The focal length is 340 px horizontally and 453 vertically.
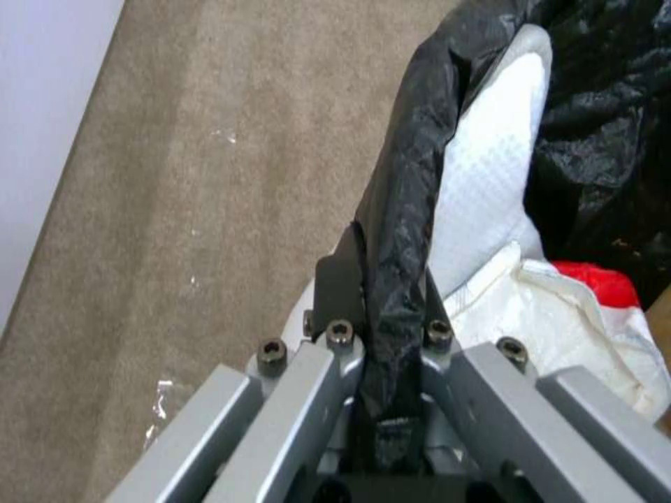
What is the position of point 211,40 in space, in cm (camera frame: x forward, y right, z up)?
(67.5, -24.4, 31.5)

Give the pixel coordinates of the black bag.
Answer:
(405, 181)

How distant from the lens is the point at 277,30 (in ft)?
2.365

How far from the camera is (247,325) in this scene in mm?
519

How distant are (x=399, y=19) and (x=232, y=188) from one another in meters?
0.528

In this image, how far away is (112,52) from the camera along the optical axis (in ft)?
2.033

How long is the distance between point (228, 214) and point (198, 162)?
0.298ft

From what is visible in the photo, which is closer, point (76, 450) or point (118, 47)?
point (76, 450)

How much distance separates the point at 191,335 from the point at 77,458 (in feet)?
0.554

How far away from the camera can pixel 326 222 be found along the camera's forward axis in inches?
23.98

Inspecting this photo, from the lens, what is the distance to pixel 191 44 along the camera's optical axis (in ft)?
2.173

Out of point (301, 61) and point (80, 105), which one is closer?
point (80, 105)

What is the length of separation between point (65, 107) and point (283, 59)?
0.380 m

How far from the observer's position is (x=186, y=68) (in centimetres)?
64.3

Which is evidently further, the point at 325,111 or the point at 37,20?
the point at 325,111

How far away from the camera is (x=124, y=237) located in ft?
1.711

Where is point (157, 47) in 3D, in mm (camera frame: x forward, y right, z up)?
(645, -336, 293)

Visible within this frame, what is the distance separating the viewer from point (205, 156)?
23.34 inches
